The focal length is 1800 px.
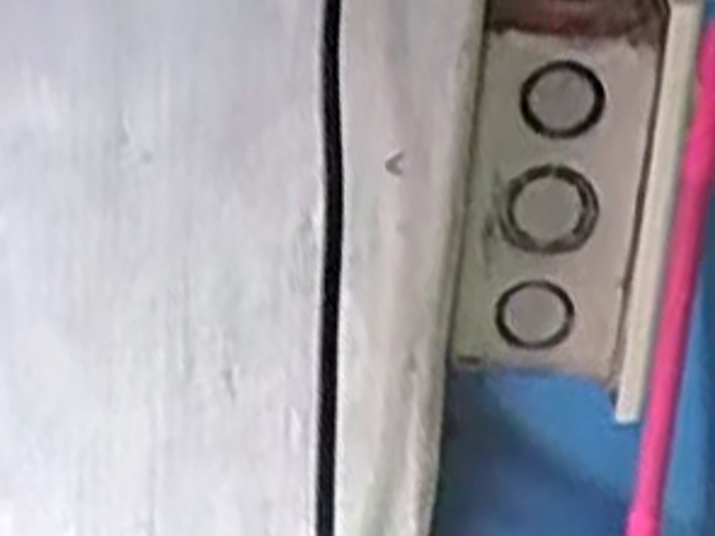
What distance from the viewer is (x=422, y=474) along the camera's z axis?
0.479 metres

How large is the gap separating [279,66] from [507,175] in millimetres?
74

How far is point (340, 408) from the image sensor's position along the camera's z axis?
0.461 meters

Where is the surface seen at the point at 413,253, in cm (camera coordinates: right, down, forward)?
(1.4, -0.4, 44.9)

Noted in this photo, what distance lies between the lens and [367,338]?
17.90 inches

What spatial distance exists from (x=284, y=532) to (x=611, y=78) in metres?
0.147

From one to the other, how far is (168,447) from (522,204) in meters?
0.114

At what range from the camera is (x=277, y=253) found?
1.489 feet

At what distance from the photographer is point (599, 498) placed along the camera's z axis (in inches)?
60.08

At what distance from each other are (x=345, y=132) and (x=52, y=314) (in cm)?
9.6

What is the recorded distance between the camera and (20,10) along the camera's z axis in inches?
16.90

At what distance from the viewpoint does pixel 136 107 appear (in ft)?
1.427

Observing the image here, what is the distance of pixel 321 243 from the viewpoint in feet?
1.463

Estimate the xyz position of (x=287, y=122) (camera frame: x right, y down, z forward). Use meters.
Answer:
(-0.017, -0.036, 0.445)

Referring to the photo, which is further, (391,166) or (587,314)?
(587,314)

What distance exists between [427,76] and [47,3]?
9.2 centimetres

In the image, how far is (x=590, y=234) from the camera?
48.3 cm

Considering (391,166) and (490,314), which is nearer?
(391,166)

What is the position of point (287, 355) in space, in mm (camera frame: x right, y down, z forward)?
(-18, 22, 461)

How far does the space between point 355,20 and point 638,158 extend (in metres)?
0.096
